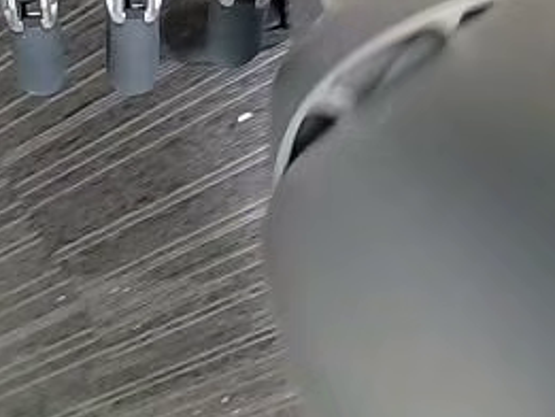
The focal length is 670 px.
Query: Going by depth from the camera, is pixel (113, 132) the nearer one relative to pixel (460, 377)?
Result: no
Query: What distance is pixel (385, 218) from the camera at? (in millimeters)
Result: 159mm
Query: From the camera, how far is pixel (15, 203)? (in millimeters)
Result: 613mm
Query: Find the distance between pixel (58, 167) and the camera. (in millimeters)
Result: 604mm
